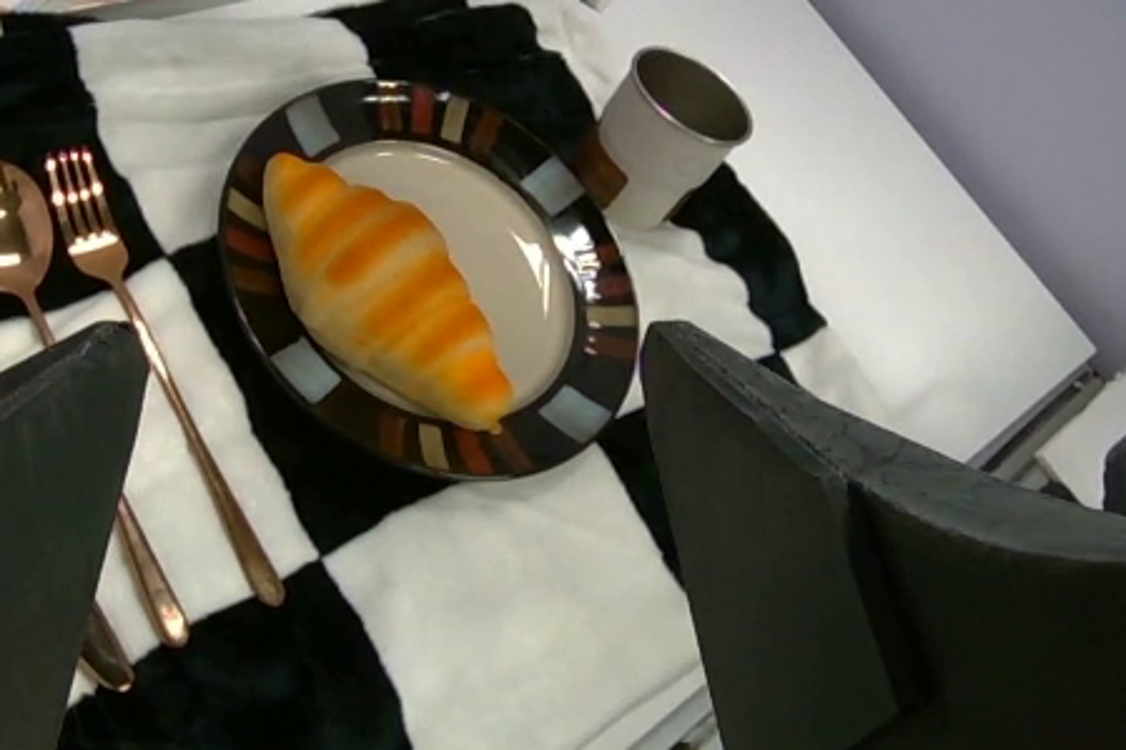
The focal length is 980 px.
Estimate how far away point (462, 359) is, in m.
0.43
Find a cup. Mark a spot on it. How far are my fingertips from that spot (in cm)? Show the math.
Where the fingertips would meet: at (387, 341), depth ≈ 14.9 cm
Cup: at (673, 121), depth ≈ 51.6 cm
Ahead = object depth - fingertip depth = 51.6 - 14.9 = 36.7 cm
Right of the fingertips ≈ 13.6 cm
Down from the fingertips ≈ -7.6 cm
Total distance = sqrt(ahead^2 + right^2 + down^2) = sqrt(36.7^2 + 13.6^2 + (-7.6)^2) = 39.9 cm
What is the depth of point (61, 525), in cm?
11.6
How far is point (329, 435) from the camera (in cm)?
42.4
